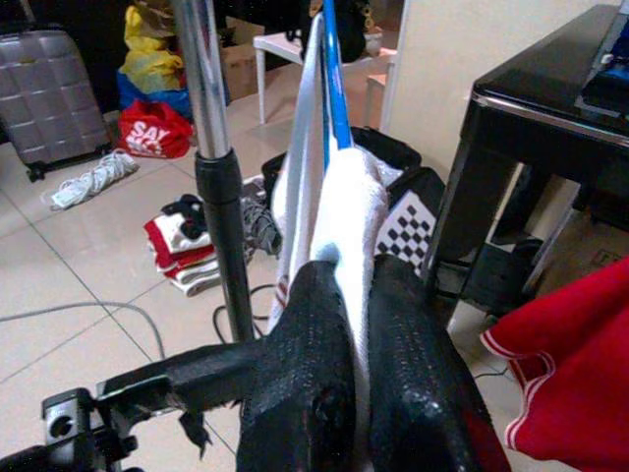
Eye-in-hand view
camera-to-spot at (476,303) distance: 107.6 centimetres
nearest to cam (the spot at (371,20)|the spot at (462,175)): the spot at (462,175)
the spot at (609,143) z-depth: 41.0 centimetres
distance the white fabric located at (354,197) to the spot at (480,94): 49.0 centimetres
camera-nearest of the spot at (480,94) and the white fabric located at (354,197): the white fabric located at (354,197)
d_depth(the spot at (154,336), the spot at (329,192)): 96.4 centimetres
